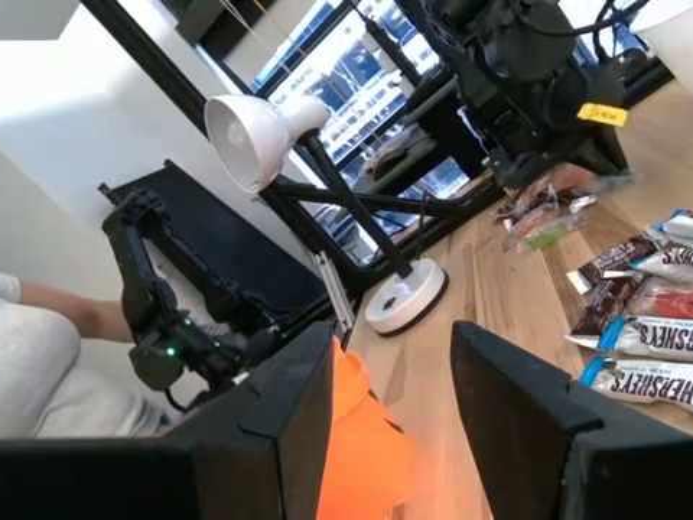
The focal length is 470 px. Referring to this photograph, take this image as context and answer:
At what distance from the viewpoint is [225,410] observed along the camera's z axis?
0.07 m

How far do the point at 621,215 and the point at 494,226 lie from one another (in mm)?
230

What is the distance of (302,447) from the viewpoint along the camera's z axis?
0.235ft

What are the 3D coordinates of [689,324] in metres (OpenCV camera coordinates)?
(0.215, 0.040, 0.290)

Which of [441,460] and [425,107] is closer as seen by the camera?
[441,460]

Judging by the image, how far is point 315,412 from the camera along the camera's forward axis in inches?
3.19

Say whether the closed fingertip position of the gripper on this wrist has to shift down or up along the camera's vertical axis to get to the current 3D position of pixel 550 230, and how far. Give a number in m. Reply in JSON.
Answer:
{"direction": "up", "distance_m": 0.052}

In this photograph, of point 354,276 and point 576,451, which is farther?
point 354,276

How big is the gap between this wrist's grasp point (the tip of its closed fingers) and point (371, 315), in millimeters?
590

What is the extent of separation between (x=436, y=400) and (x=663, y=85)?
0.54 m

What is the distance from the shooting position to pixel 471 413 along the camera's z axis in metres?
0.09

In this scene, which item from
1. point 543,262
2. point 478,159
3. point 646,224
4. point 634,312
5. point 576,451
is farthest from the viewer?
point 478,159

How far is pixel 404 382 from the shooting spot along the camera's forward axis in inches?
20.66

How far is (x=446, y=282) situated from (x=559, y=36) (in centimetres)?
32.9

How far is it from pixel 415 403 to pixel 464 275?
0.21 metres

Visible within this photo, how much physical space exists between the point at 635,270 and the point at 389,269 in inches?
20.80

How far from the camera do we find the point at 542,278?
0.47m

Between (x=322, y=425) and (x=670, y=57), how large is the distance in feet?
1.89

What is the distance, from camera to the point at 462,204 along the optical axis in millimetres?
785

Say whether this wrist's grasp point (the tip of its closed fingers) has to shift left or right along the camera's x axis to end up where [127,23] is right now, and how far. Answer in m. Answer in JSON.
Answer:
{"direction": "left", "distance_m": 0.332}

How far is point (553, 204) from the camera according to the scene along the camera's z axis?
1.880 ft

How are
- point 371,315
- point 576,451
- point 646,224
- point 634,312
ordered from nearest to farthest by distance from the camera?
point 576,451
point 634,312
point 646,224
point 371,315

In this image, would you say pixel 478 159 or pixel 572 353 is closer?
pixel 572 353

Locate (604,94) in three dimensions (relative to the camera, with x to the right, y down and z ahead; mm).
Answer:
(240, -154, 434)

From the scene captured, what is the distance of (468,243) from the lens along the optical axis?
689mm

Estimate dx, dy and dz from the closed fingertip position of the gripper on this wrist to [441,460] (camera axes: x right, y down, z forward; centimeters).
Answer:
(6.5, 14.3, 27.0)

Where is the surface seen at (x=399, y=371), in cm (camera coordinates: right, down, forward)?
(6.2, 13.1, 55.1)
